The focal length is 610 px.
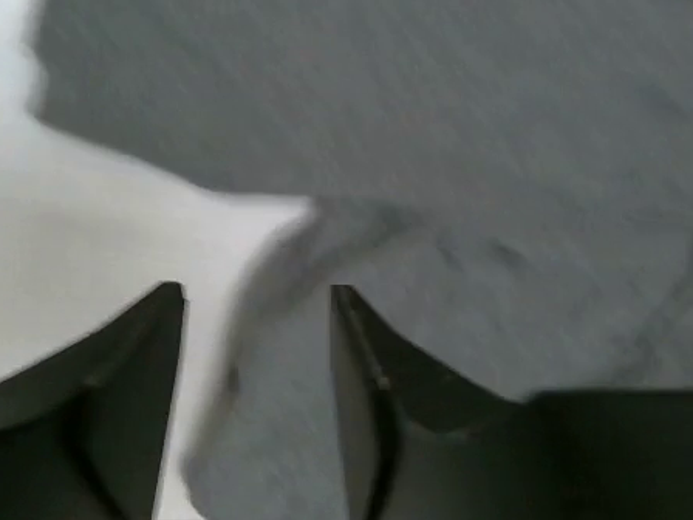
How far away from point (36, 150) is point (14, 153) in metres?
0.010

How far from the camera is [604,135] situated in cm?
40.1

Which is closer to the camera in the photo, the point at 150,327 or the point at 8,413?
the point at 8,413

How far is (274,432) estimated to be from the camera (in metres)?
0.403

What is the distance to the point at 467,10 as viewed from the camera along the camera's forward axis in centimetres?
33.3

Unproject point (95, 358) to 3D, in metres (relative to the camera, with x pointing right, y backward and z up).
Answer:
(-0.039, -0.092, -0.016)

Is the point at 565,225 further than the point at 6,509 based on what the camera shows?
Yes

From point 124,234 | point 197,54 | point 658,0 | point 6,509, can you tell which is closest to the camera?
point 6,509

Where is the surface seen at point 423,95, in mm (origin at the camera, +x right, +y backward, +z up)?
(42, -343, 93)

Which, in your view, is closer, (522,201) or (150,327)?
(150,327)

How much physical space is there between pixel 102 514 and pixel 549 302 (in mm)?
394

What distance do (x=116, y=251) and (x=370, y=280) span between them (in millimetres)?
153

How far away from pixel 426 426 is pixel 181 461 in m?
0.358

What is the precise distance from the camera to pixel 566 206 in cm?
41.3

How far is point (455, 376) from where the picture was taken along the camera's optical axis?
0.092m

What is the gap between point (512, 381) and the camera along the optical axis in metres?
0.460

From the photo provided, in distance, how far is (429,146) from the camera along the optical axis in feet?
1.173

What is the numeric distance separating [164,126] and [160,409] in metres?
0.200

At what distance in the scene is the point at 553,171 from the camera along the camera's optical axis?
398mm

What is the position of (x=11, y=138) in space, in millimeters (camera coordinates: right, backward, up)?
(-161, -274, 58)

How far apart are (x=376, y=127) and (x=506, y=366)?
20.9cm

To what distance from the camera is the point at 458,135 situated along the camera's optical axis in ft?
1.188

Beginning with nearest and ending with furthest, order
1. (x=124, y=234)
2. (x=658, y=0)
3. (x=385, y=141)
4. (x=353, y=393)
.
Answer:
(x=353, y=393)
(x=124, y=234)
(x=385, y=141)
(x=658, y=0)
